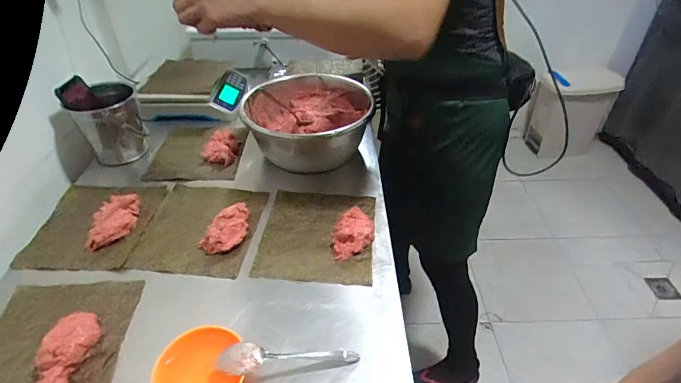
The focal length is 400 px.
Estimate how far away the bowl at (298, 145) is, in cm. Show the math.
Opposite edges: (239, 113), (372, 113)
True span parallel to the image plane ≈ 28.3 cm
Span in the image = 372 − 239 = 133 px
Distance from the camera = focal length × true span ÷ span in the image = 400 × 28.3 ÷ 133 = 85.1 cm
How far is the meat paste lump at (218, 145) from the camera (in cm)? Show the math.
Opposite edges: (233, 133), (208, 163)
True span parallel to the image plane ≈ 8.5 cm
Span in the image = √((233 − 208)² + (163 − 133)²) = 39 px
Distance from the camera = focal length × true span ÷ span in the image = 400 × 8.5 ÷ 39 = 87.2 cm
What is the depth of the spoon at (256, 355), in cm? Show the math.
Opposite edges: (217, 358), (359, 358)
True span parallel to the image plane ≈ 17.2 cm
Span in the image = 359 − 217 = 142 px
Distance from the camera = focal length × true span ÷ span in the image = 400 × 17.2 ÷ 142 = 48.5 cm
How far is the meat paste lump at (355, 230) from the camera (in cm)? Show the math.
Opposite edges: (352, 206), (351, 257)
True span parallel to the image plane ≈ 8.3 cm
Span in the image = √((352 − 351)² + (257 − 206)²) = 51 px
Distance from the camera = focal length × true span ÷ span in the image = 400 × 8.3 ÷ 51 = 65.1 cm
